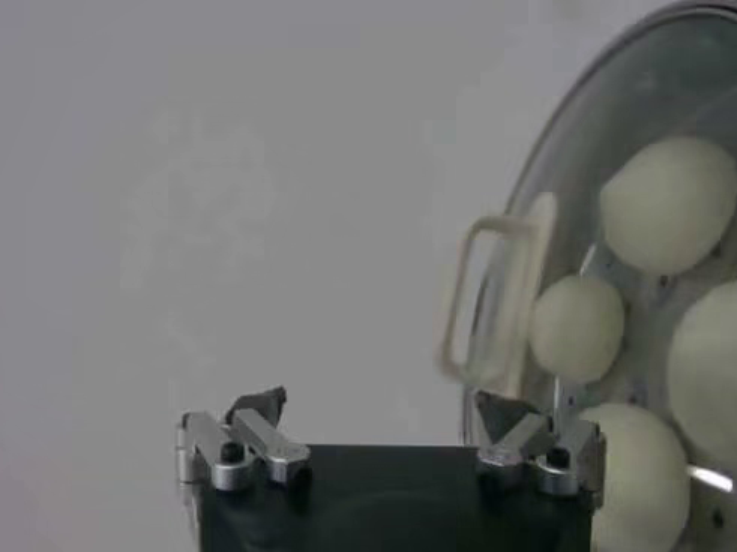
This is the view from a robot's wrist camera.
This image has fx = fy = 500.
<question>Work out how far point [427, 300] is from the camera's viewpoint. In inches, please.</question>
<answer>That's 24.0 in.</answer>
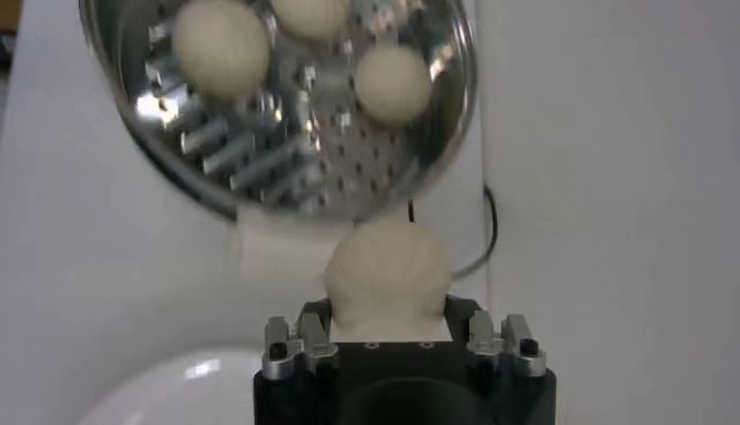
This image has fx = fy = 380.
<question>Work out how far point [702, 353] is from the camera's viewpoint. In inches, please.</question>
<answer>That's 17.5 in.</answer>
